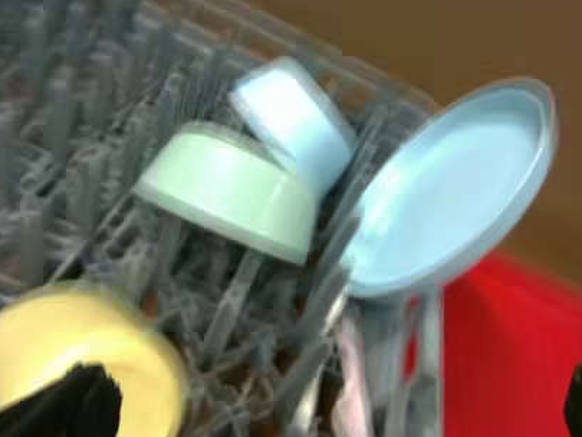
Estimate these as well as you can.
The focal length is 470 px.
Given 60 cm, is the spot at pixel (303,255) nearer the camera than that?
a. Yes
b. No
a.
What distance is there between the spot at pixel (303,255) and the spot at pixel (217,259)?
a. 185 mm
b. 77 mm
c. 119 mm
b.
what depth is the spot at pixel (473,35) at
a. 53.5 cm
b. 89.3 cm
a.
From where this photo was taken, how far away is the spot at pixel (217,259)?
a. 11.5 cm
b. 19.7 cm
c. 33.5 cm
c.
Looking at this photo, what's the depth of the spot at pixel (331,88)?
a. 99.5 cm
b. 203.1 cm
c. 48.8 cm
c.
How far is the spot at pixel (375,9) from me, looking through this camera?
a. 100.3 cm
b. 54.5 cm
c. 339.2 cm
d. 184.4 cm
b.
